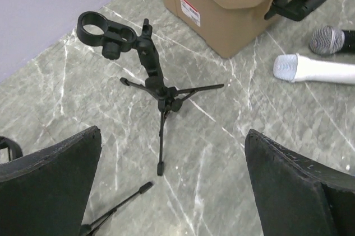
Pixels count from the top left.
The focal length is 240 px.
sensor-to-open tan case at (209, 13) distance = 386 mm
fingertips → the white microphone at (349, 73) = 384 mm
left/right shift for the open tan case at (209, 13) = 46 mm right
